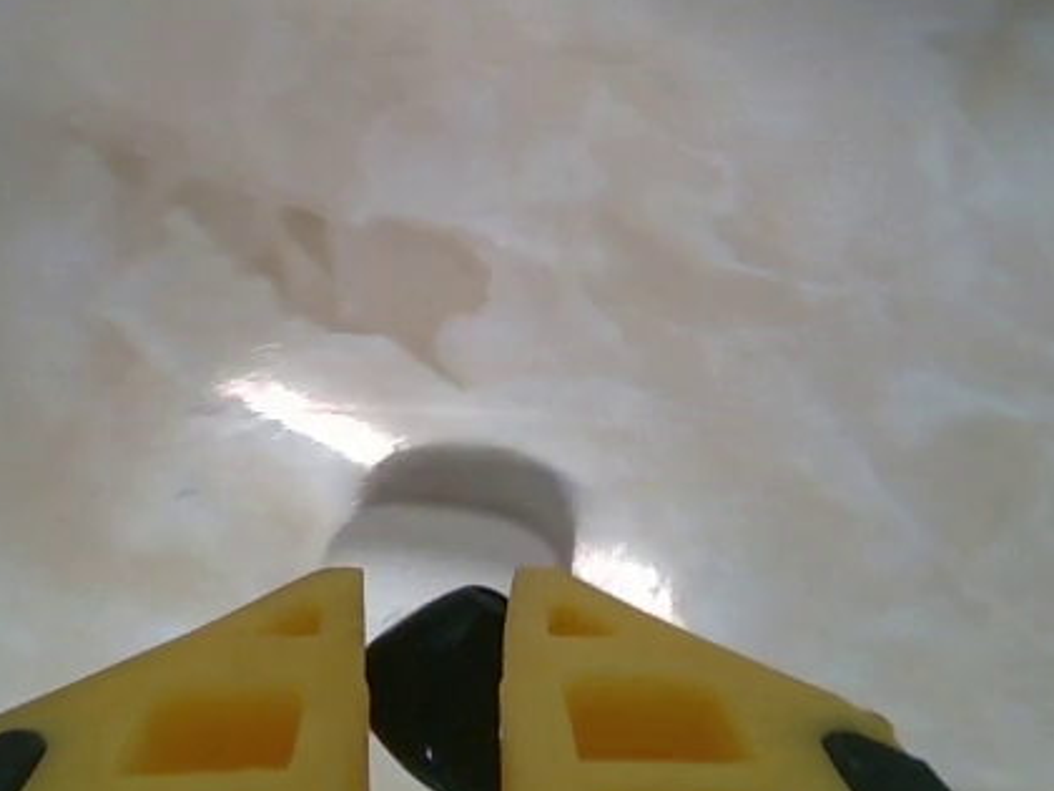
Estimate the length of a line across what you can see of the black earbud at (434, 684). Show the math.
Real size ≈ 1.7 cm
Edges: (432, 788), (437, 597)
Size in the image = √((437 - 432)² + (788 - 597)²) = 191 px
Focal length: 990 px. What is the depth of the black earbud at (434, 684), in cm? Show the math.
Distance from the camera = focal length · real size / size in the image = 990 · 1.7 / 191 = 8.8 cm
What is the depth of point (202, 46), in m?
0.174
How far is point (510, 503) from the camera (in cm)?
18.6
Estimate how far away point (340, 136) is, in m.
0.173
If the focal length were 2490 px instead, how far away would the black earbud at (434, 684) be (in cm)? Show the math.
Distance from the camera = focal length · real size / size in the image = 2490 · 1.7 / 191 = 22.2 cm
